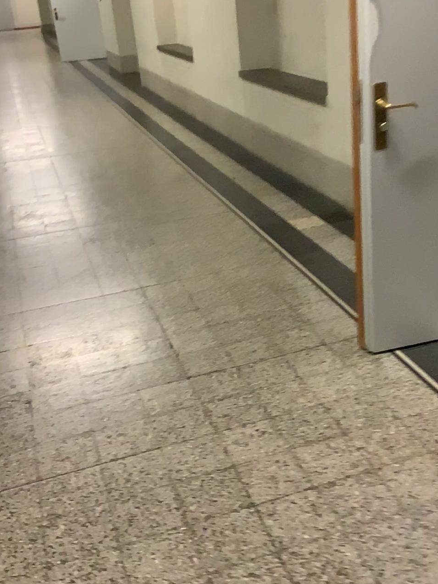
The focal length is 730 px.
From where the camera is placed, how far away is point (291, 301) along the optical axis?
3.42 m

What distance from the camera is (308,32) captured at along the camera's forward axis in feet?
15.6

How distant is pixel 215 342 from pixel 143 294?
68cm

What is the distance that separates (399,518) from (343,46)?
10.2 feet

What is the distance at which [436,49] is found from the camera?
2.49 m

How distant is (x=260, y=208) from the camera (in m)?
4.76

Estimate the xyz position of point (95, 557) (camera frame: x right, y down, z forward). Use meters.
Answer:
(-0.34, 0.72, 2.07)

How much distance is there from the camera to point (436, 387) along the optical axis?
2642 mm

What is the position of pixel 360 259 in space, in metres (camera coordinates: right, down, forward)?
(0.54, -0.12, 2.75)

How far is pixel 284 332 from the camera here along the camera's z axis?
3149mm

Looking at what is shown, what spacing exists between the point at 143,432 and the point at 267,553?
2.41 ft

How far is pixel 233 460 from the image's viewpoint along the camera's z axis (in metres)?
2.40

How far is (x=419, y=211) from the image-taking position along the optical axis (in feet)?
8.93

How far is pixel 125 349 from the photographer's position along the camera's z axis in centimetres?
315

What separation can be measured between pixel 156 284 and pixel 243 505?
1751 mm

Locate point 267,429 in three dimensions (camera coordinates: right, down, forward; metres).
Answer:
(0.17, 0.47, 2.54)
